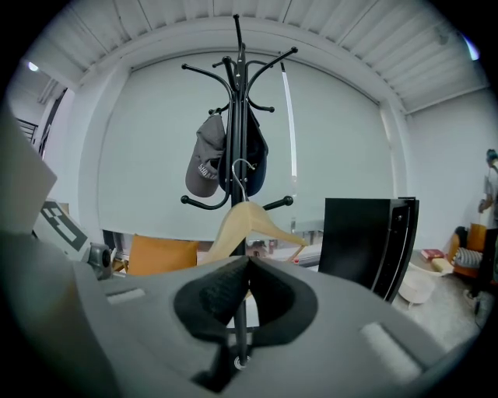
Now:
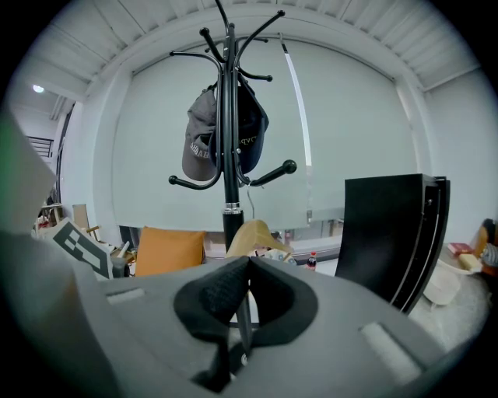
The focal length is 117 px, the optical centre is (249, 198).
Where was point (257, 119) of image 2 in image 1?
[259, 149]
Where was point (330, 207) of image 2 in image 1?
[311, 219]
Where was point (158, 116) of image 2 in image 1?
[153, 121]
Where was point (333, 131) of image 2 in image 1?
[317, 152]
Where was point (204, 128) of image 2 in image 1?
[212, 152]
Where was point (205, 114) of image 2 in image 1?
[214, 139]
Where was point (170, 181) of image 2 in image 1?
[182, 200]
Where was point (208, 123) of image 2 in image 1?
[216, 148]
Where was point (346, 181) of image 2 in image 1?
[326, 199]
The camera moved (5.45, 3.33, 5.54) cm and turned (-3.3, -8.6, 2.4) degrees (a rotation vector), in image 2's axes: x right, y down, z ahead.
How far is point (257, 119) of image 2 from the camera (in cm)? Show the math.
In image 1: (259, 149)
Lens distortion: too large to triangulate
Estimated depth ≈ 26.5 cm
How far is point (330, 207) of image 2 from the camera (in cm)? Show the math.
In image 1: (311, 219)
Lens distortion: too large to triangulate
Estimated depth ≈ 69.2 cm
